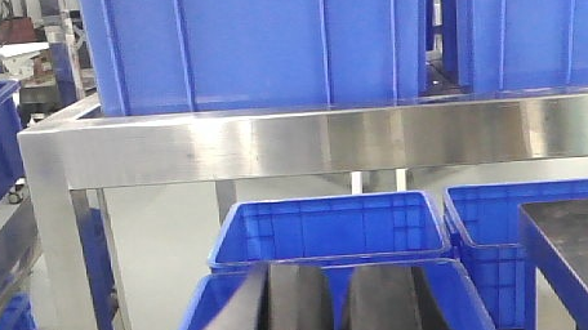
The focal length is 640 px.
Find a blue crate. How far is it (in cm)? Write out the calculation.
Location: (310, 19)
Edges: (87, 39), (424, 13)
Size in the image = √((424 - 87)² + (39 - 13)²) = 338 px
Real size ≈ 32.3 cm
Depth = focal length × real size / size in the image = 640 × 32.3 / 338 = 61.2 cm
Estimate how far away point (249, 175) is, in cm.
59.4
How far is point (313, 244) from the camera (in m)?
1.38
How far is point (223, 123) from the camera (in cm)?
57.5
